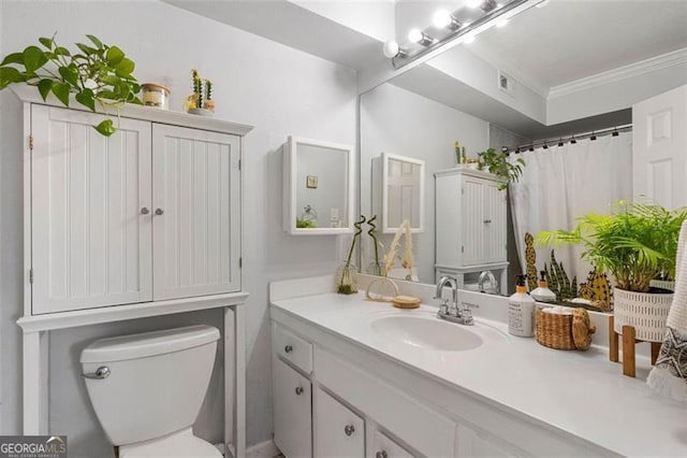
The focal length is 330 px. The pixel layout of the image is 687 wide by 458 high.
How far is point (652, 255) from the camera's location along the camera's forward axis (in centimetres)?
83

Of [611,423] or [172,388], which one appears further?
[172,388]

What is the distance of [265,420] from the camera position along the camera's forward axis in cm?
177

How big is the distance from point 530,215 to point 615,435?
0.85 metres

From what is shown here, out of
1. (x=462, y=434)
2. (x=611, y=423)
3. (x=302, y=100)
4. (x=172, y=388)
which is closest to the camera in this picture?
(x=611, y=423)

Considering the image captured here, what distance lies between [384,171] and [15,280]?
1.71m

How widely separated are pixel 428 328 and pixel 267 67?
155 centimetres

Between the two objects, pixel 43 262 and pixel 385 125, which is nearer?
pixel 43 262

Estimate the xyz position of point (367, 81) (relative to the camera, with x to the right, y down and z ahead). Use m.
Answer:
(0.15, -0.91, 2.06)

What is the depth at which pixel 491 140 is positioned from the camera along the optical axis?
1.43 metres

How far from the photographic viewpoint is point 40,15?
50.5 inches

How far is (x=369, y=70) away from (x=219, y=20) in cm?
87

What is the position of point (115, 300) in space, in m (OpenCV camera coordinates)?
(-0.84, 0.26, 1.23)

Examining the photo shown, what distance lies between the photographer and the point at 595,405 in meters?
0.72

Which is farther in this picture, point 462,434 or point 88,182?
point 88,182

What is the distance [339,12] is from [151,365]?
1.79 m

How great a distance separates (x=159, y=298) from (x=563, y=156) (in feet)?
5.34

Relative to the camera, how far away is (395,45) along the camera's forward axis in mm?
1750

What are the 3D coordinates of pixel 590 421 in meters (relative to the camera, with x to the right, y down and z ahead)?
(0.49, 0.38, 0.66)

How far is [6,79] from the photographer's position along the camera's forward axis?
105 cm

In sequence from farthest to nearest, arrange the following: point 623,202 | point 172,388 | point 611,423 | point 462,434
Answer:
point 172,388, point 623,202, point 462,434, point 611,423

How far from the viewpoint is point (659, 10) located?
104 cm

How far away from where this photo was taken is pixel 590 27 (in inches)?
46.7
